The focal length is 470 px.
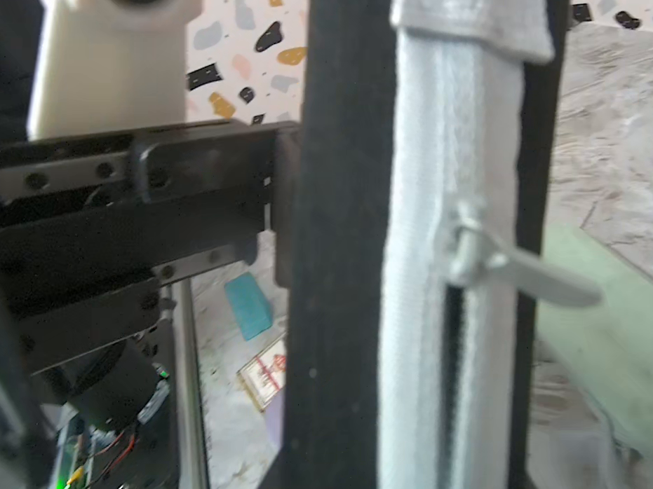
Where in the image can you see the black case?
(349, 134)

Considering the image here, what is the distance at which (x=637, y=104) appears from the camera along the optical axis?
1.603 feet

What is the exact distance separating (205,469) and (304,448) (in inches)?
15.22

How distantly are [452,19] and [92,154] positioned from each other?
151 millimetres

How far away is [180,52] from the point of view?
0.165 metres

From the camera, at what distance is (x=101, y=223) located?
0.176 metres

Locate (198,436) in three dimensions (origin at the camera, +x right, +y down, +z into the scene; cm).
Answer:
(-10.2, 14.7, 43.5)

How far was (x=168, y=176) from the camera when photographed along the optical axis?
0.172 m

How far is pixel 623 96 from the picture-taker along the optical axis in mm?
508

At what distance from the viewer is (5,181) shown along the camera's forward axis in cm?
15.5

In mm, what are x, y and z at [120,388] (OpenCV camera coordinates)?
(-170, 110, 446)

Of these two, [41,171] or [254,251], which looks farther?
[254,251]

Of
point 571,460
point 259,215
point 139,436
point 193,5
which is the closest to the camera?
point 193,5

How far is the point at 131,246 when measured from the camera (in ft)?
0.605

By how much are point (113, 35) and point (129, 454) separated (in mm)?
370

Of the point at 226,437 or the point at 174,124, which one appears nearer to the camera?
the point at 174,124

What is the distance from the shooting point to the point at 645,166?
41.7 centimetres
